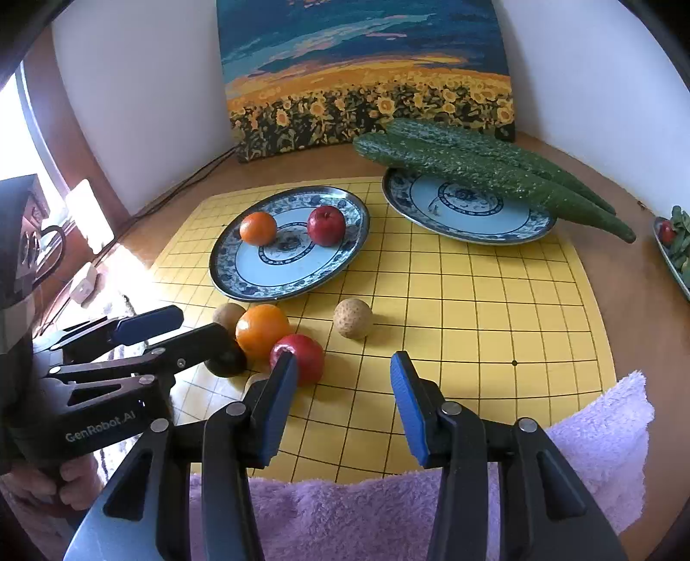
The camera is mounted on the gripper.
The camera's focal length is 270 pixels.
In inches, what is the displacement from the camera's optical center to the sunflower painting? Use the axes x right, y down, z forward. (-2.0, -13.8, 12.7)
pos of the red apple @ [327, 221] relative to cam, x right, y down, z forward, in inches (-0.6, -2.1, 7.8)
